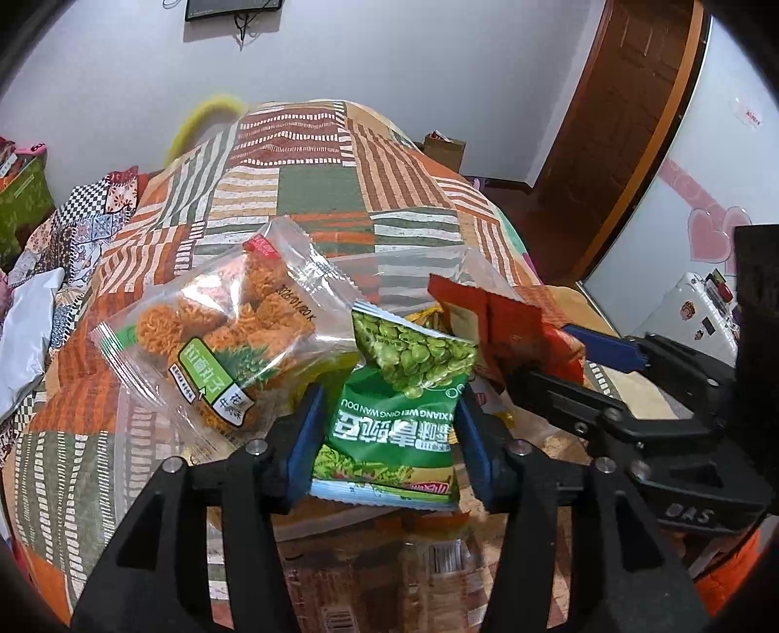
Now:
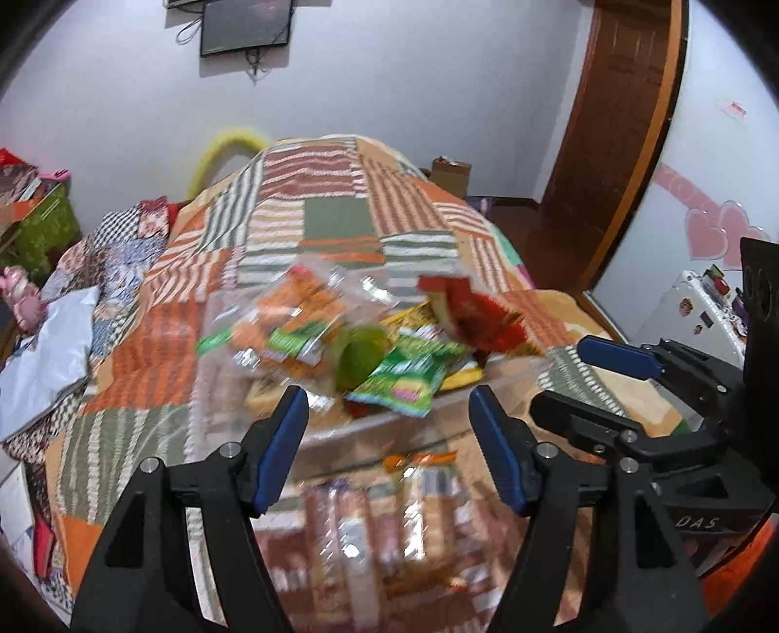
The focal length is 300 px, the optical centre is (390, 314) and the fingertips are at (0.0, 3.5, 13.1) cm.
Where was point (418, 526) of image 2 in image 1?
[424, 610]
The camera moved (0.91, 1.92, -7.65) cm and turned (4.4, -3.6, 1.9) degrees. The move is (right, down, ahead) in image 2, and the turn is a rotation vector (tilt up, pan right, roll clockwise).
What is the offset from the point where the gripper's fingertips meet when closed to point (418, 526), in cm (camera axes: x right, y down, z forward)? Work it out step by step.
Match in image 1: (424, 610)
Lens distortion: too large to triangulate
Depth by eye ≈ 15.9 cm
Right of the camera ≈ 1.8 cm
Down from the camera ≈ 13.8 cm
From the fingertips = (right, down, depth) - fingertips = (1.8, 13.8, 15.9) - (0.0, 3.5, 13.1) = (1.8, 10.3, 2.8) cm
Is that point where the fingertips would close? no
